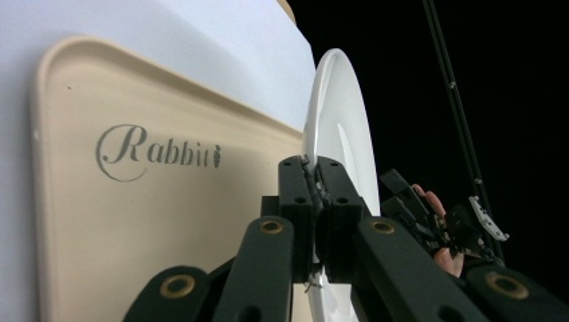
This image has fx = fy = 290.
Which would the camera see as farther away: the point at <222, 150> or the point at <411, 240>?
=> point at <222, 150>
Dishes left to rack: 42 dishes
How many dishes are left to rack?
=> 42 dishes
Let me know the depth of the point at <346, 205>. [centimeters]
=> 8.2
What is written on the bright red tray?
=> The tray is beige, not red; it says "Rabbit".
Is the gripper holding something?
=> Yes, it is gripping a white dish by its edge.
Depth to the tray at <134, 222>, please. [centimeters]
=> 15.4
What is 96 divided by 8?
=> It is 12.
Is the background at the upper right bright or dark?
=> Dark
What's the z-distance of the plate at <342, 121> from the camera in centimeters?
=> 23.8
